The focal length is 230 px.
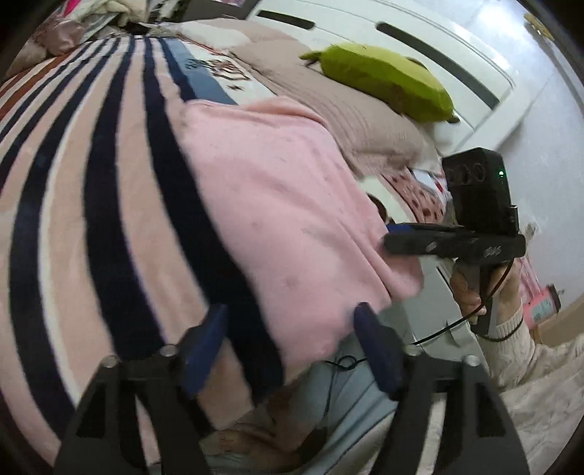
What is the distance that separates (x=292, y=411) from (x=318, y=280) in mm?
360

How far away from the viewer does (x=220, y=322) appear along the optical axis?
105 mm

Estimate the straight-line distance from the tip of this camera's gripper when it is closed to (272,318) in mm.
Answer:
18

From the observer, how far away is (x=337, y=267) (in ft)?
0.52

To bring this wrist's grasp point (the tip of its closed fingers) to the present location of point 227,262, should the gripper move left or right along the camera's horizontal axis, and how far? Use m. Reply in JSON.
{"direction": "left", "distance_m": 0.041}

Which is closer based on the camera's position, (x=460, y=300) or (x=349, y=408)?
(x=460, y=300)

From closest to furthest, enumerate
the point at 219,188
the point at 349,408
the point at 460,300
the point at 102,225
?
the point at 102,225
the point at 219,188
the point at 460,300
the point at 349,408

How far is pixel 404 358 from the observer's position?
0.241 ft

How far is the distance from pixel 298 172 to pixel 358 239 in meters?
0.08

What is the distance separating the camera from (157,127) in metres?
0.19

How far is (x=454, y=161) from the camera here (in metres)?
0.18

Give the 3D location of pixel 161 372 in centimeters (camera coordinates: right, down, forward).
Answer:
(-4.8, 4.6, 6.4)

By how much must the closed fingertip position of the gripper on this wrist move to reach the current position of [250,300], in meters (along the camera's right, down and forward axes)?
(-0.025, -0.002, 0.008)

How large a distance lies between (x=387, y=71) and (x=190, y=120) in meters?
0.45

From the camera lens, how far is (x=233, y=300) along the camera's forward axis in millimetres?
132

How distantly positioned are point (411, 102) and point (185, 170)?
49.3 centimetres

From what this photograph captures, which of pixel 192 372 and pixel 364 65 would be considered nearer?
pixel 192 372

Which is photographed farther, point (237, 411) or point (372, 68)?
point (372, 68)

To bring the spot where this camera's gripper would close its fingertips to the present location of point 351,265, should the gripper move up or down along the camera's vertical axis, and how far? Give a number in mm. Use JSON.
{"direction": "up", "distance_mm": 22}

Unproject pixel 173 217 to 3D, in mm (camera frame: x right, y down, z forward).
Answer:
(-84, -22, 144)

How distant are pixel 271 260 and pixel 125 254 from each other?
0.10m

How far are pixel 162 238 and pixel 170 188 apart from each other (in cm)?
5.0

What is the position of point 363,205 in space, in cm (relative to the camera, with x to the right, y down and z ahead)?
(6.8, -3.9, 19.6)

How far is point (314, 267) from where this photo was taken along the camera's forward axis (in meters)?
0.15

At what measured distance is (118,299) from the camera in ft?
0.32

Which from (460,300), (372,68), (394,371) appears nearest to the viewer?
(394,371)

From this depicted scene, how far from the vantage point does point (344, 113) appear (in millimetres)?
327
